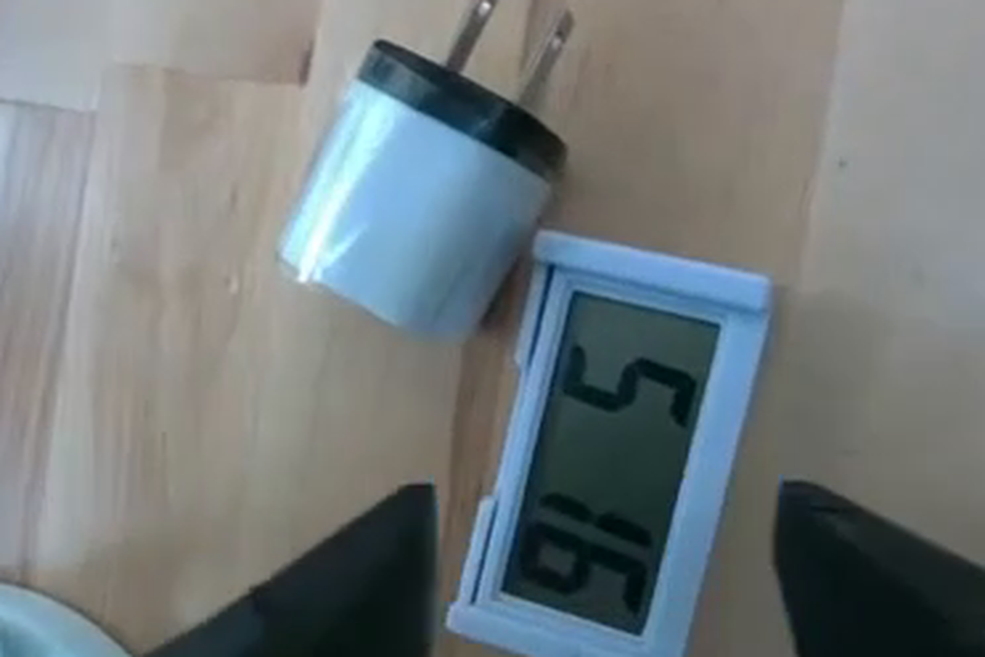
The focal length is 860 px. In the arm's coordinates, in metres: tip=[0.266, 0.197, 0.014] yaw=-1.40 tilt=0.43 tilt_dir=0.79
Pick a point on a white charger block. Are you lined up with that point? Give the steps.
White charger block: pixel (438, 160)
Spot straight below the gripper: (635, 492)
Offset right in the image ~ -0.022 m
Offset up in the image ~ 0.046 m
Image right, in the arm's axes = (cos(yaw), sin(yaw)) = (cos(-1.40), sin(-1.40)) = (0.170, -0.985)
Image up, in the arm's axes = (-sin(yaw), cos(yaw)) = (0.985, 0.170)
Move = offset right * image right + offset up * image up = -0.022 * (0.170, -0.985) + 0.046 * (0.985, 0.170) = (0.042, 0.029) m
Goal = tip + move = (0.266, 0.197) + (0.042, 0.029) = (0.308, 0.226) m
Length of the move = sqrt(0.042**2 + 0.029**2) = 0.051 m
Lined up (within 0.02 m)? 0.051 >= 0.02, so no
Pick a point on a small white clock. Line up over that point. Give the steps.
Small white clock: pixel (644, 319)
Spot straight below the gripper: (635, 492)
Offset right in the image ~ 0.001 m
Offset up in the image ~ 0.026 m
Image right, in the arm's axes = (cos(yaw), sin(yaw)) = (cos(-1.40), sin(-1.40)) = (0.170, -0.985)
Image up, in the arm's axes = (-sin(yaw), cos(yaw)) = (0.985, 0.170)
Move = offset right * image right + offset up * image up = 0.001 * (0.170, -0.985) + 0.026 * (0.985, 0.170) = (0.026, 0.003) m
Goal = tip + move = (0.266, 0.197) + (0.026, 0.003) = (0.292, 0.200) m
Length of the move = sqrt(0.026**2 + 0.003**2) = 0.026 m
Lined up before moving (within 0.02 m)? 0.026 >= 0.02, so no
